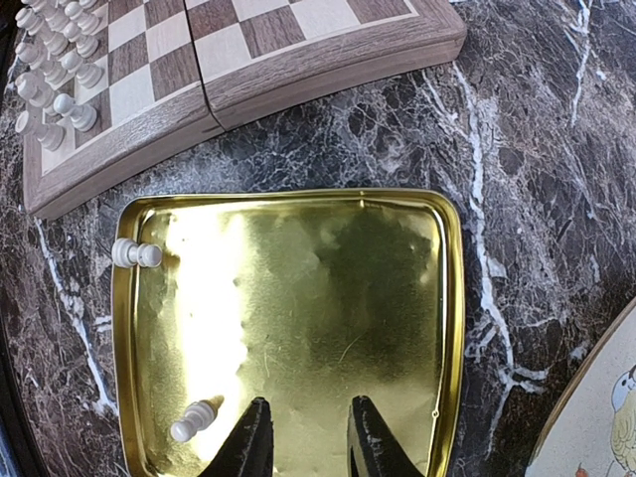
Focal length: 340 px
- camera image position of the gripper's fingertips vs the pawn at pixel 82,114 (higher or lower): lower
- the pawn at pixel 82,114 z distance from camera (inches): 6.1
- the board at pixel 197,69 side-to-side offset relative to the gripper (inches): left 2.4
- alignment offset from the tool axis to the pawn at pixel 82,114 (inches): left 5.1, then up 3.3
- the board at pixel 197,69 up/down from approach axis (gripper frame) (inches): up 3.9
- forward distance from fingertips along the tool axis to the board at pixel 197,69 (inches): 4.7
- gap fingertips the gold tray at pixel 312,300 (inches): 2.8
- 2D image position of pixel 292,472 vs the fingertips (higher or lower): lower
